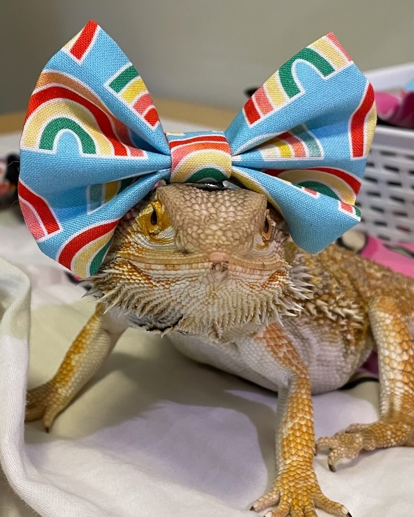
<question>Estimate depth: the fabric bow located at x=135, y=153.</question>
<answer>about 22.2 centimeters</answer>
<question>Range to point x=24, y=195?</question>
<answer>about 22.3 centimeters</answer>
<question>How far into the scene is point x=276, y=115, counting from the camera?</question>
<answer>about 22.7 centimeters</answer>
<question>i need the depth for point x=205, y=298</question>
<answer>about 21.2 centimeters</answer>
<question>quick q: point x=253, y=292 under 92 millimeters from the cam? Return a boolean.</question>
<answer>false</answer>
